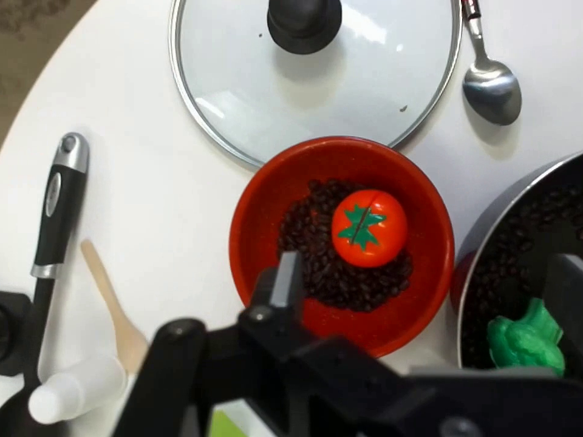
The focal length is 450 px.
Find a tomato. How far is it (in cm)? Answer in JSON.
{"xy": [383, 240], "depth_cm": 32.2}
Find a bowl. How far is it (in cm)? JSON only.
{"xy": [256, 230], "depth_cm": 35.4}
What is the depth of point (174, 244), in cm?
40.2
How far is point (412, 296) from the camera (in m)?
0.339
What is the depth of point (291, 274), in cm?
13.7
